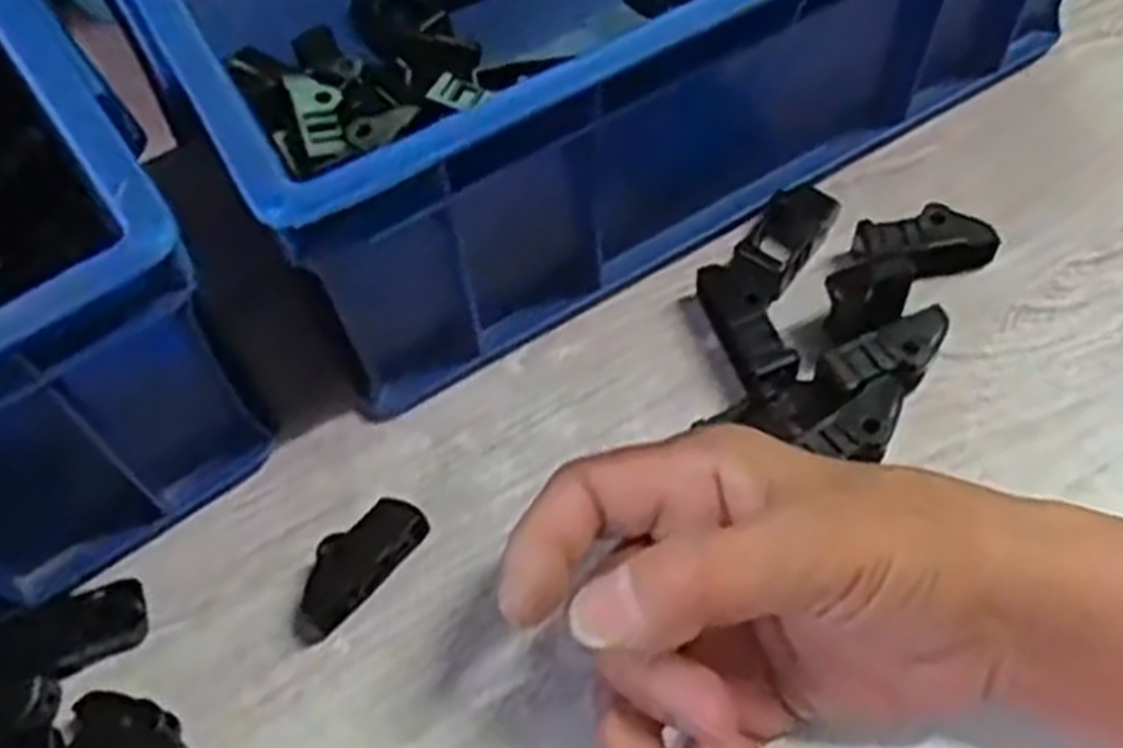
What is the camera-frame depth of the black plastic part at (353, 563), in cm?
34.7
